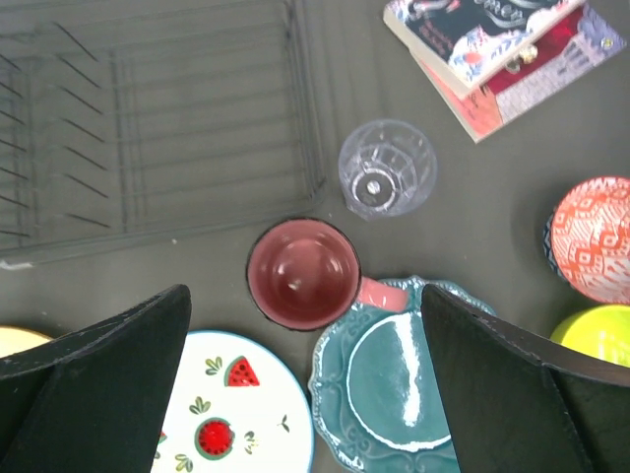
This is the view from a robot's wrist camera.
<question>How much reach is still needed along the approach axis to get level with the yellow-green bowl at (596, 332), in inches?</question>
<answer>3.4</answer>
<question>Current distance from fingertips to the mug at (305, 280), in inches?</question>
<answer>6.3</answer>
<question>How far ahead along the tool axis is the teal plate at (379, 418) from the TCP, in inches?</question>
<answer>1.1</answer>
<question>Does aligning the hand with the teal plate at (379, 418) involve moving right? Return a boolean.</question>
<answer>true</answer>
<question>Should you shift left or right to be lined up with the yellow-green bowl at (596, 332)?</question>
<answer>right</answer>
